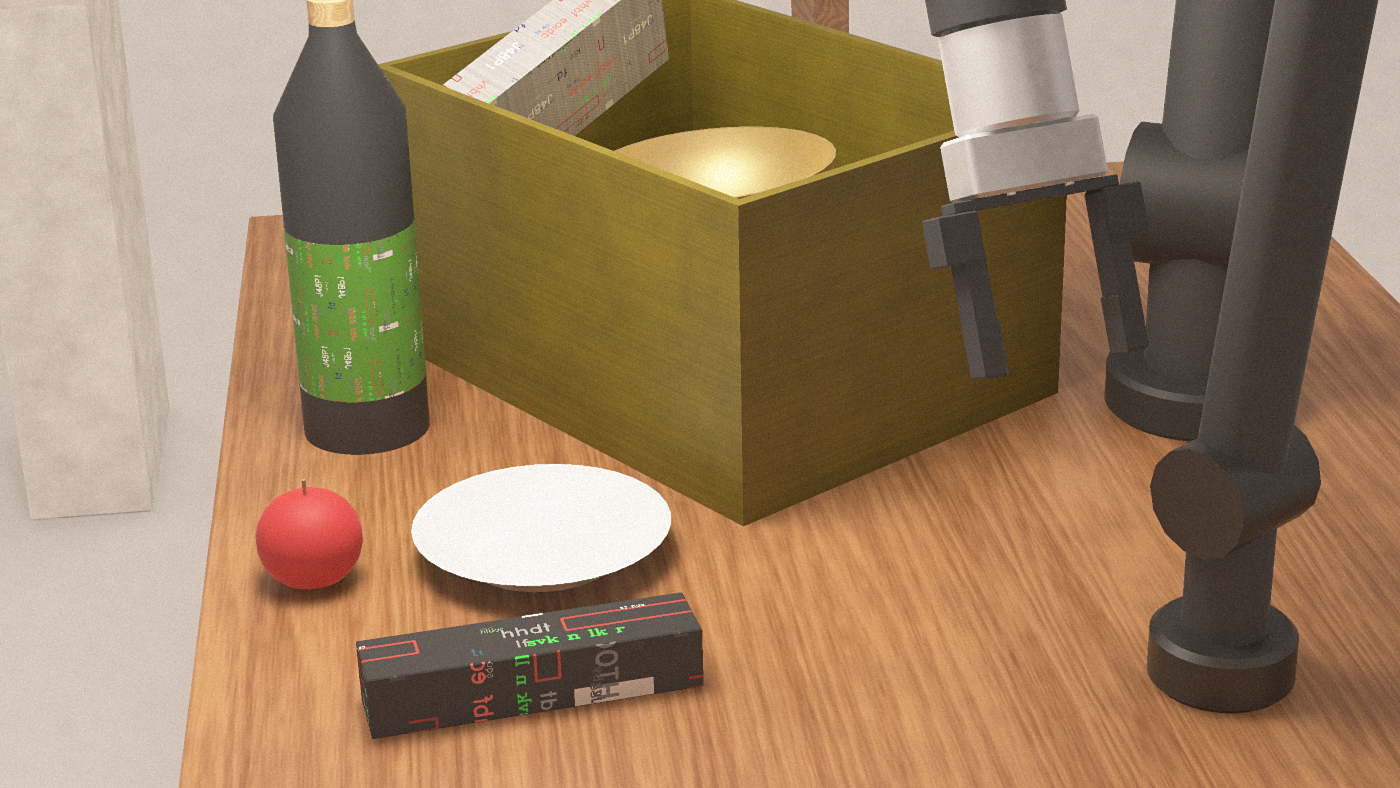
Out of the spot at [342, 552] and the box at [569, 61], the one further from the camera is the box at [569, 61].
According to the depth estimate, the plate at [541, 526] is 5.1 ft from the camera.
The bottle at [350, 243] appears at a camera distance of 5.3 ft.
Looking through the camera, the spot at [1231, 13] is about 5.2 ft away.
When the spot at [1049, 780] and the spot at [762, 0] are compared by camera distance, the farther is the spot at [762, 0].
